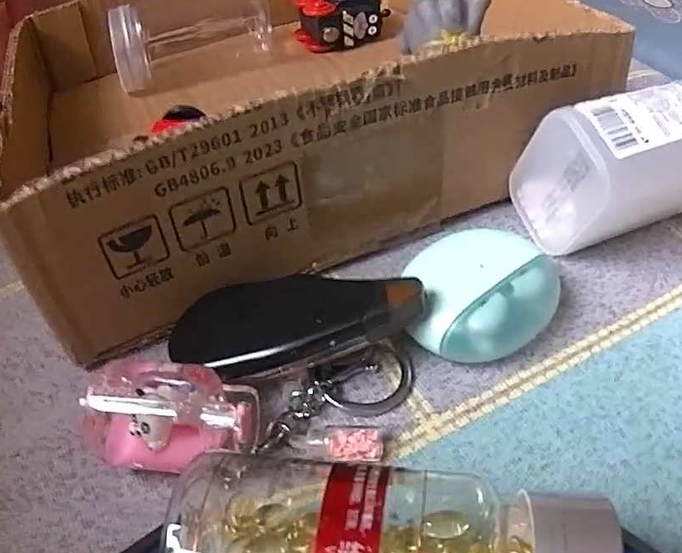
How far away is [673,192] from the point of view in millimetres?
211

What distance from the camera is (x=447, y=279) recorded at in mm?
203

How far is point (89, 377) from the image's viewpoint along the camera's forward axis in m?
0.21

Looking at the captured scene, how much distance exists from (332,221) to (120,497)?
118 mm

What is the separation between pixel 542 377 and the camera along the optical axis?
19.8 centimetres

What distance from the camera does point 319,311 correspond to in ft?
0.64

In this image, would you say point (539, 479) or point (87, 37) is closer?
point (539, 479)

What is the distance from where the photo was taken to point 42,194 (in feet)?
0.55

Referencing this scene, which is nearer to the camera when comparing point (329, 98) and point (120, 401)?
point (120, 401)

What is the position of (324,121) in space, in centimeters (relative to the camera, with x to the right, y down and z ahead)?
(-0.6, -5.0, 19.7)

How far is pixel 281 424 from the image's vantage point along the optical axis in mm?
189

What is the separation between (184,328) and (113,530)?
7.1cm

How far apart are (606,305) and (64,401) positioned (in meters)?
0.20

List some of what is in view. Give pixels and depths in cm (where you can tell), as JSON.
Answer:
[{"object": "cardboard box", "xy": [233, 181], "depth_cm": 19.6}, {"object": "black key fob", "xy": [292, 320], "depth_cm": 19.6}, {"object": "clear jar", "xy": [190, 34]}, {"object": "pink keychain charm", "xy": [161, 412], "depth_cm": 17.2}]

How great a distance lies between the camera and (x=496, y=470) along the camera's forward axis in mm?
175

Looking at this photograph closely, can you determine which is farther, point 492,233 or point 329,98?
point 492,233

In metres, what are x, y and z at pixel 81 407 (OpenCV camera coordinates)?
(-0.091, 0.043, 0.203)

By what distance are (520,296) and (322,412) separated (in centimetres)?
7.5
